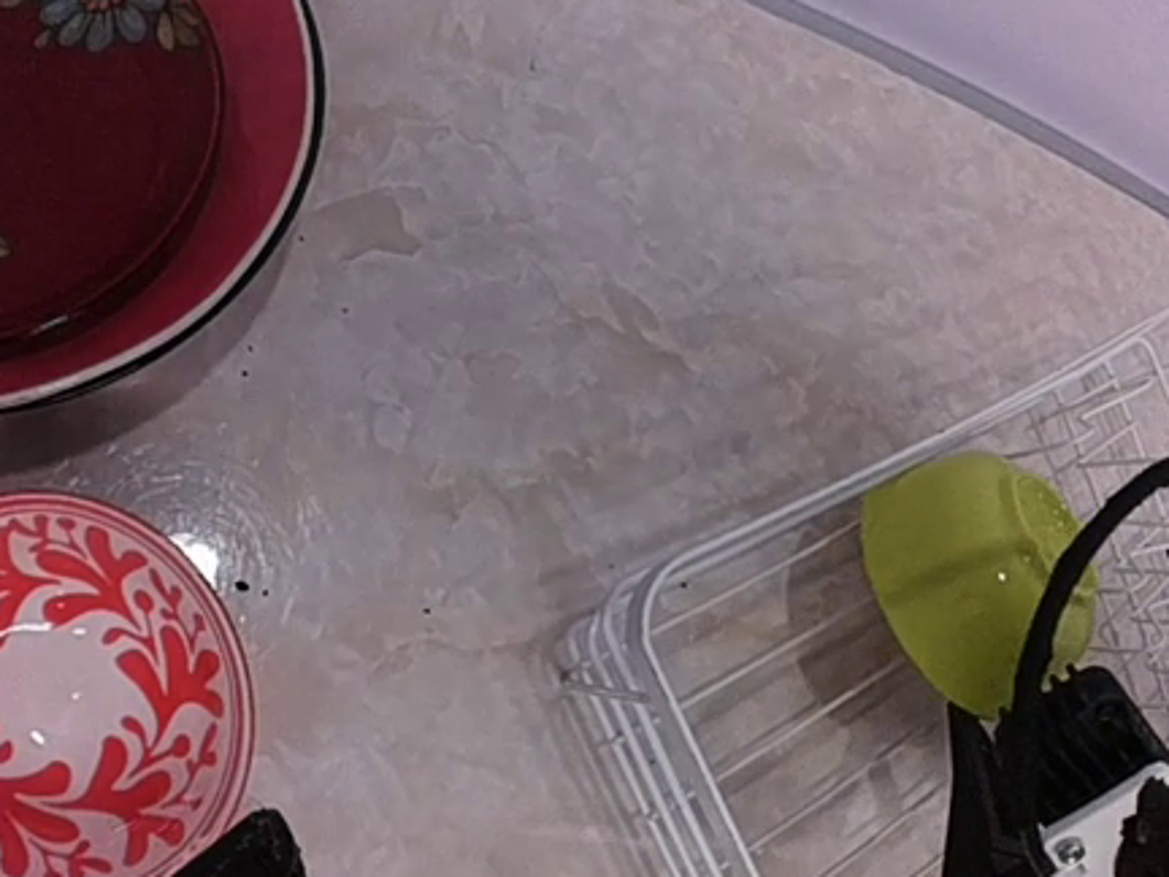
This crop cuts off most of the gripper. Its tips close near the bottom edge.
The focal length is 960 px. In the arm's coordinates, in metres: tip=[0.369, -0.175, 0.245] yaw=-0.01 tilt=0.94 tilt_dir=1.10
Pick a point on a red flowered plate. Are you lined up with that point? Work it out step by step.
Red flowered plate: pixel (55, 724)
Going straight down, the gripper lands at: (340, 768)
Gap right in the image: about -0.094 m
Gap up in the image: about 0.006 m
Image right, in the arm's axes = (cos(yaw), sin(yaw)) = (cos(-0.01), sin(-0.01)) = (1.000, -0.010)
Image up, in the arm's axes = (-sin(yaw), cos(yaw)) = (0.010, 1.000)
Move = gap right * image right + gap up * image up = -0.094 * (1.000, -0.010) + 0.006 * (0.010, 1.000) = (-0.094, 0.007) m
New position = tip + move = (0.369, -0.175) + (-0.094, 0.007) = (0.275, -0.168) m
Length of the move = sqrt((-0.094)^2 + 0.007^2) = 0.094 m
Lined up (within 0.02 m)? 0.094 >= 0.02, so no
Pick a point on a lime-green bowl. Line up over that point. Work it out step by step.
Lime-green bowl: pixel (970, 529)
Going straight down, the gripper lands at: (340, 768)
Gap right in the image: about 0.187 m
Gap up in the image: about 0.079 m
Image right, in the arm's axes = (cos(yaw), sin(yaw)) = (cos(-0.01), sin(-0.01)) = (1.000, -0.010)
Image up, in the arm's axes = (-sin(yaw), cos(yaw)) = (0.010, 1.000)
Move = gap right * image right + gap up * image up = 0.187 * (1.000, -0.010) + 0.079 * (0.010, 1.000) = (0.188, 0.077) m
New position = tip + move = (0.369, -0.175) + (0.188, 0.077) = (0.557, -0.098) m
Length of the move = sqrt(0.188^2 + 0.077^2) = 0.203 m
Lined up before the move (within 0.02 m)? 0.203 >= 0.02, so no
